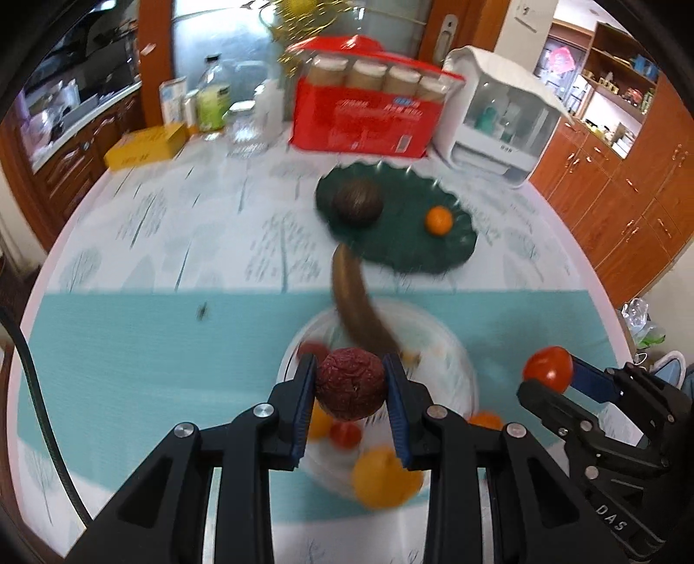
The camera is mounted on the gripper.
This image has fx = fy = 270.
Of point (539, 183) and the tomato at (548, 368), the more remote from the camera is point (539, 183).
Between the dark green plate at (417, 247) and the white bowl at (451, 347), the one closer to the camera is the white bowl.
Measured from the camera, the small orange at (439, 220) is 0.344 m away.
The Euclidean distance from the white lidded container at (503, 117) to point (423, 212) measures 0.341 m.
Measured point to point, the tomato at (548, 368) and point (320, 307) are 0.217 m apart.
The range from the camera to the yellow box at (145, 145) is 0.361 m.
